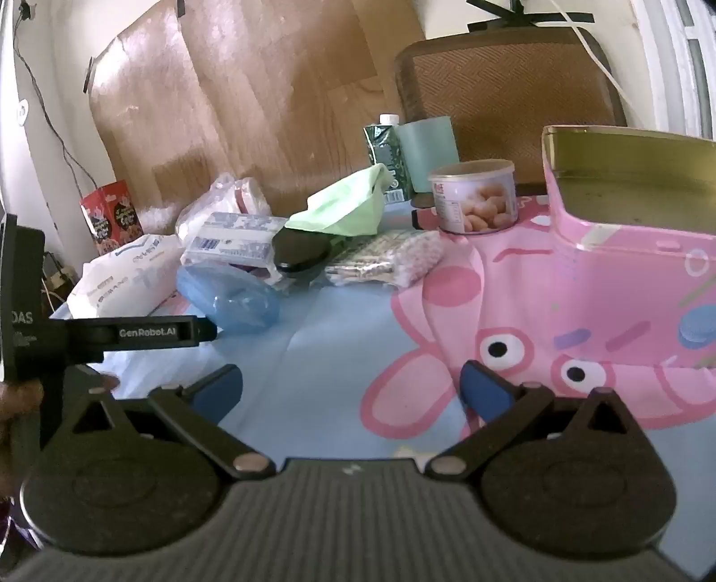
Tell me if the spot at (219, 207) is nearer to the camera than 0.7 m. yep
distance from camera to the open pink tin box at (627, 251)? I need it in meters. Judging by eye, the open pink tin box at (627, 251) is 0.095 m from the camera.
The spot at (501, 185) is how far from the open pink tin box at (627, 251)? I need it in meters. The 3D distance between the open pink tin box at (627, 251) and the spot at (501, 185) comes to 0.185 m.
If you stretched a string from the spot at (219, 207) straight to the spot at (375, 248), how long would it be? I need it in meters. The distance separating the spot at (219, 207) and the spot at (375, 248) is roughly 0.358 m.
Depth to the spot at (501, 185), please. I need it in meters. The spot at (501, 185) is at a depth of 0.261 m.
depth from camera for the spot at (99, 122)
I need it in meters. The spot at (99, 122) sits 0.583 m from the camera.
